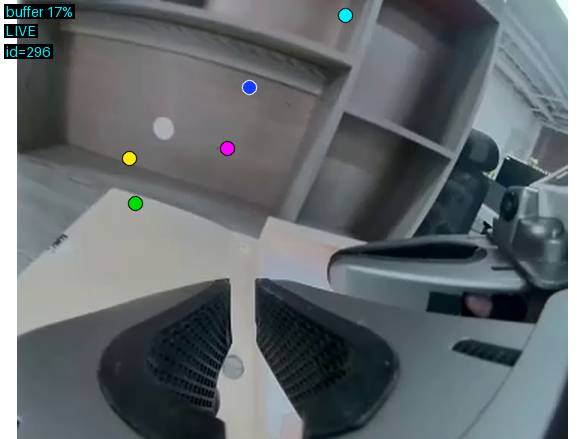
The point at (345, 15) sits 32.7 cm from the camera.
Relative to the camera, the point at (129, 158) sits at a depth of 43.4 cm.
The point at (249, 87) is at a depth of 39.0 cm.
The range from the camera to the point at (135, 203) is 34.5 cm.
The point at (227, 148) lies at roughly 45.7 cm from the camera.
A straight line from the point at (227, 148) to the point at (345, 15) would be 36.7 cm long.
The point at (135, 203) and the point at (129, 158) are 18.0 cm apart.
